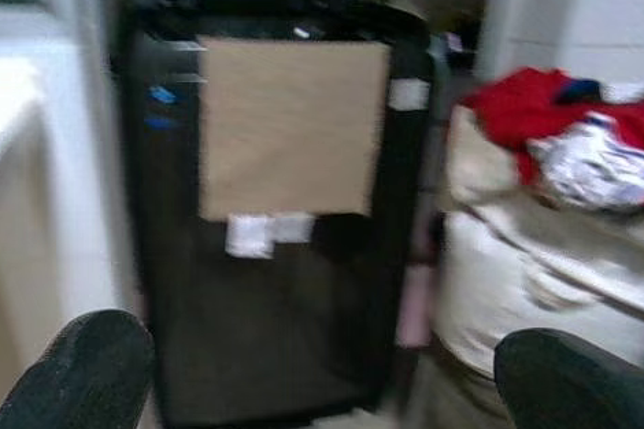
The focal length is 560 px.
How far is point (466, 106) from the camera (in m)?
0.867
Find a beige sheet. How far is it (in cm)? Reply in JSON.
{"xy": [310, 96], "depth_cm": 98.6}
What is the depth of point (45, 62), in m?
0.800
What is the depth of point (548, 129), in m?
0.689
